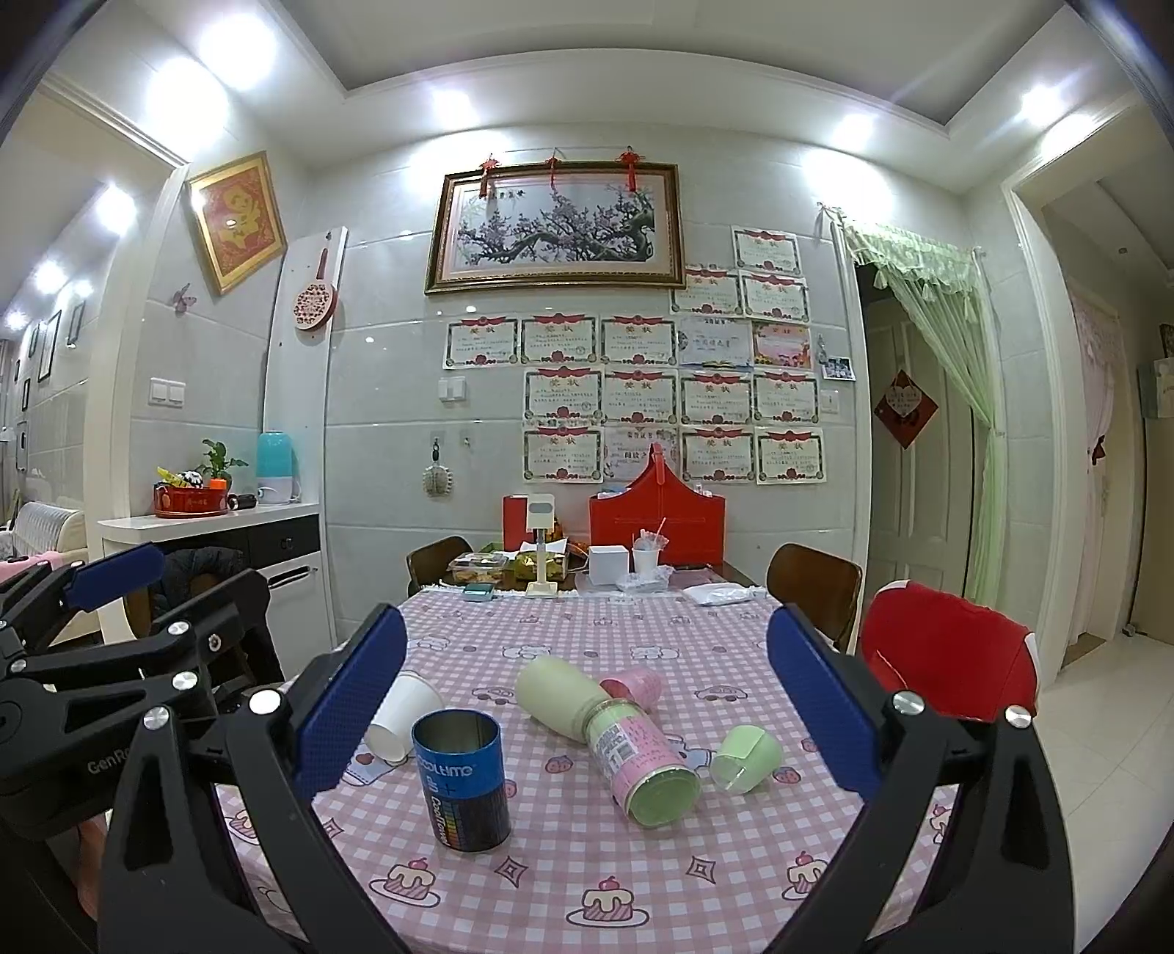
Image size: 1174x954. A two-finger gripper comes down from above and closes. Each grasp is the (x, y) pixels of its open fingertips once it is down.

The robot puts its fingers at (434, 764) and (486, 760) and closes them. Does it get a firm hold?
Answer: No

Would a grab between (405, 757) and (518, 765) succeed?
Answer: Yes

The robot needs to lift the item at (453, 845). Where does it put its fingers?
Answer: [[403, 765], [517, 757]]

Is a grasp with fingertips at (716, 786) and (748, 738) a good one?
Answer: Yes

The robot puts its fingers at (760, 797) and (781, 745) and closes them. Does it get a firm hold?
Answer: No

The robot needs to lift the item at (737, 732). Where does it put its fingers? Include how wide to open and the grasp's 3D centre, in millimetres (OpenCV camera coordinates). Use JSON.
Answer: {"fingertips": [[708, 751], [781, 775]], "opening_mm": 79, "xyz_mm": [147, 261, 340]}

